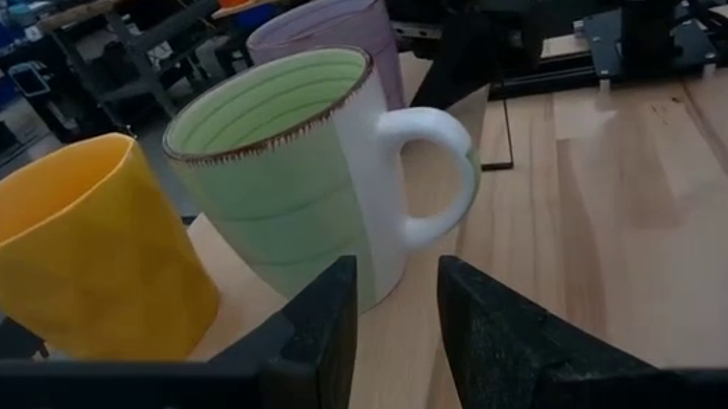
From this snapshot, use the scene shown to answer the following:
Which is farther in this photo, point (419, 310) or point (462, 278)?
point (419, 310)

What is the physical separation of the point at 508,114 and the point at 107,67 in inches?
150.85

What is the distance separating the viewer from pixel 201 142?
0.598 feet

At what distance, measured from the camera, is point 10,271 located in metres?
0.160

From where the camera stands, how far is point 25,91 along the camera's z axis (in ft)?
11.394

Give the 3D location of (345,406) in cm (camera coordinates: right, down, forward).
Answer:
(-0.3, 3.8, 8.5)

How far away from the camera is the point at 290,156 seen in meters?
0.145

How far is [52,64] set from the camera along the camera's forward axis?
3.487 metres

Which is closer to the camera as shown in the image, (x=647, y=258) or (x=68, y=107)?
(x=647, y=258)

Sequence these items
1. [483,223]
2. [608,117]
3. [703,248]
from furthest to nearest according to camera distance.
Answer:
[608,117] → [483,223] → [703,248]

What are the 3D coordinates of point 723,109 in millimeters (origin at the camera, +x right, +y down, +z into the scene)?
(374, -99, 464)

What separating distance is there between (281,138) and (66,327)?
0.412ft

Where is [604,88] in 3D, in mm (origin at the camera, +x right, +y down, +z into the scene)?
(299, -144, 556)

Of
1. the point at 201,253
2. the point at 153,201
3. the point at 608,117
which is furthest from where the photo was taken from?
the point at 608,117

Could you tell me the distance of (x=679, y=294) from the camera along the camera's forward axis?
1.060ft

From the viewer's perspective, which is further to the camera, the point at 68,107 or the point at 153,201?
the point at 68,107

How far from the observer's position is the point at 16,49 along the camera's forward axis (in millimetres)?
3398

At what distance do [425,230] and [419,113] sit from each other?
52mm

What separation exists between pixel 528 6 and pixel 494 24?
21 mm

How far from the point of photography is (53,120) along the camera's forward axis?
3.549 meters

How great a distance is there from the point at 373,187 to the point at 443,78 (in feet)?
0.490

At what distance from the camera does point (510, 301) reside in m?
0.080

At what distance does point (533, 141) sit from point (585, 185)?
10.3 centimetres
